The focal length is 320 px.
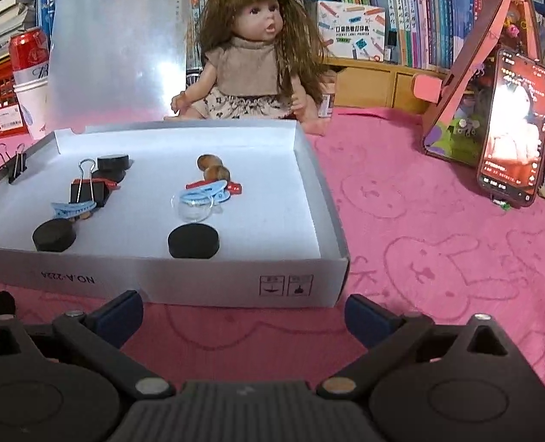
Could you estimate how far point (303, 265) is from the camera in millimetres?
149

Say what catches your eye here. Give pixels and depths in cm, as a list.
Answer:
- binder clip (86, 191): 23.5 cm
- shallow grey cardboard box (147, 279): 15.2 cm
- doll (255, 56): 38.5 cm
- phone (515, 133): 25.9 cm

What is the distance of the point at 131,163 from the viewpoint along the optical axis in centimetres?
30.1

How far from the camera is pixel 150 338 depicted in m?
0.147

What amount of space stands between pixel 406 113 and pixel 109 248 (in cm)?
48.8

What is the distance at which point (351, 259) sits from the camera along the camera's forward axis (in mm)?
207

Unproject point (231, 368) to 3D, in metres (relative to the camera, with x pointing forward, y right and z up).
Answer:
(0.138, -0.018, -0.070)

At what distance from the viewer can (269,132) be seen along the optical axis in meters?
0.338

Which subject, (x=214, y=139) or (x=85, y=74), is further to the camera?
(x=85, y=74)

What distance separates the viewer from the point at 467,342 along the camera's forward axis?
0.067 meters

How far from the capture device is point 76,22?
0.354 meters

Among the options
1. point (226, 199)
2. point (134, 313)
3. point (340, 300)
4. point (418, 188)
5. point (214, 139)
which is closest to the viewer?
point (134, 313)

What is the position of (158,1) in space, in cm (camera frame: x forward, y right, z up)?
(37.7, -16.5, 33.4)

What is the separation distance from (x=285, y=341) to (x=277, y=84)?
0.348 m

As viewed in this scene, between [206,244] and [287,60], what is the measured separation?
306mm

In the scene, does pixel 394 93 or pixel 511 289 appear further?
pixel 394 93

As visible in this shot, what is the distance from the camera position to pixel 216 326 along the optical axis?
6.19 inches

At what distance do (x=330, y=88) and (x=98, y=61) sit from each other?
1.137 ft
